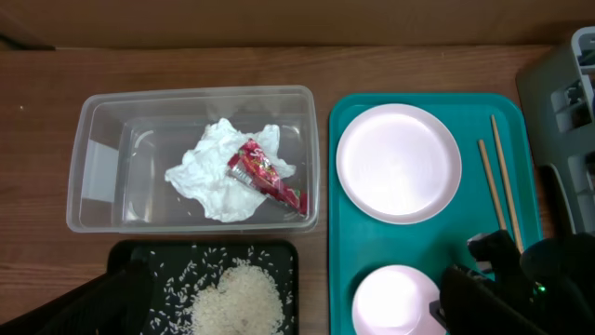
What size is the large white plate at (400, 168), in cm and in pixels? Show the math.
Actual span: about 18.8 cm
Opposite edges: (337, 164), (461, 164)
Apparent span = 461 - 337 = 124 px
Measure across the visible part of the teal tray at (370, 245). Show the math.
Actual span: about 30.5 cm
Opposite edges: (329, 214), (538, 214)
Apparent span = 538 - 329 = 209 px
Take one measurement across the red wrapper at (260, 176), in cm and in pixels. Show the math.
Actual span: about 11.4 cm
Opposite edges: (237, 152), (292, 208)
Apparent span = sqrt((292 - 237)^2 + (208 - 152)^2) = 78 px
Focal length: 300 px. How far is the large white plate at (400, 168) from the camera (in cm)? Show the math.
Depth = focal length * actual span / apparent span = 300 * 18.8 / 124 = 45.5 cm
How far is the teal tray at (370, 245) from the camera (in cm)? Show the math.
Depth = focal length * actual span / apparent span = 300 * 30.5 / 209 = 43.8 cm
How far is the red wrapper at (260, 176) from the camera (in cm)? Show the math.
Depth = focal length * actual span / apparent span = 300 * 11.4 / 78 = 43.8 cm
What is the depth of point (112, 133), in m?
0.456
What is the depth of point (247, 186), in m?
0.454
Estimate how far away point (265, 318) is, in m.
0.428
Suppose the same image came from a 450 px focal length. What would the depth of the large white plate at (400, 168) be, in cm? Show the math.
Depth = focal length * actual span / apparent span = 450 * 18.8 / 124 = 68.2 cm
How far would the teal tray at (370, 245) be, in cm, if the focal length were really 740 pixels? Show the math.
Depth = focal length * actual span / apparent span = 740 * 30.5 / 209 = 108.0 cm
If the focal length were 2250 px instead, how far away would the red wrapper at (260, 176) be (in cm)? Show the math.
Depth = focal length * actual span / apparent span = 2250 * 11.4 / 78 = 328.8 cm
